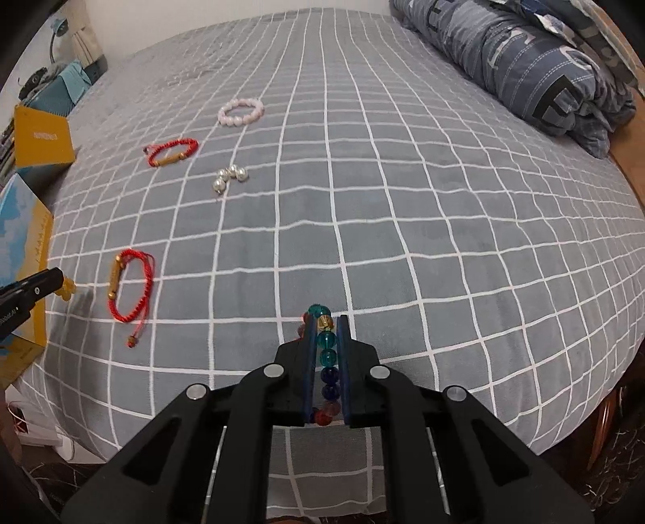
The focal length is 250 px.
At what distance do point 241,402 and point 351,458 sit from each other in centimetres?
10.7

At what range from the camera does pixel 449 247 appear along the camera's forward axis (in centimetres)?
19.1

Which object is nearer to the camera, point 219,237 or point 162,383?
point 162,383

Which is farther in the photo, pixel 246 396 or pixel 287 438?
pixel 287 438

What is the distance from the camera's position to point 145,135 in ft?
0.912

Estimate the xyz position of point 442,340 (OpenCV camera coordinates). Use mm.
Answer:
(79, 55, 156)

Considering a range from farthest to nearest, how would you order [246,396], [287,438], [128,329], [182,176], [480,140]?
[480,140] > [182,176] > [128,329] > [287,438] > [246,396]

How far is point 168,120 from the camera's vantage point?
295 mm

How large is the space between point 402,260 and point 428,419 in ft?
0.445

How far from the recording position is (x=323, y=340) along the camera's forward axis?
0.367 feet

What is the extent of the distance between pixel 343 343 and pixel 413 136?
0.857ft

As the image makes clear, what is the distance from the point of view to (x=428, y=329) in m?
0.160

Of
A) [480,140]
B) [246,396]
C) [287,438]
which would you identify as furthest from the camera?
[480,140]

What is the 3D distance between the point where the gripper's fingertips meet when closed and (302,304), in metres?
0.044

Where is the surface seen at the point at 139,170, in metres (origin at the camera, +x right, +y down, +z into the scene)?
(-0.241, -0.117, 0.230)

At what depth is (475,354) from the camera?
0.151m

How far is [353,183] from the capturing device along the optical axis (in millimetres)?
218

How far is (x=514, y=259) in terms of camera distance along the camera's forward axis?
0.611 ft

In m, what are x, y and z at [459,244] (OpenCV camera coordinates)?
(0.111, -0.015, 0.192)

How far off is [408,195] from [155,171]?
11.10 inches

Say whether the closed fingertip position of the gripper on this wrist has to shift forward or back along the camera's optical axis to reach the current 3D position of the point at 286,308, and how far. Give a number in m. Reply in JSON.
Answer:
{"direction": "forward", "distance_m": 0.037}

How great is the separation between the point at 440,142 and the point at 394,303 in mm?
212

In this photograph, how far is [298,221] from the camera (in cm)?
19.7

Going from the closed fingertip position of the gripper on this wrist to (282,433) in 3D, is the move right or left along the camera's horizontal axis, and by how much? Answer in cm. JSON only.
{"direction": "left", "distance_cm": 3.1}

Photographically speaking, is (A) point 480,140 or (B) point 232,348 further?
(A) point 480,140

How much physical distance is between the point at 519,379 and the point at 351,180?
22.5 centimetres

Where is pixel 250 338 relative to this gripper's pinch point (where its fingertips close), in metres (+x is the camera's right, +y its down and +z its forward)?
(-0.054, 0.014, 0.026)
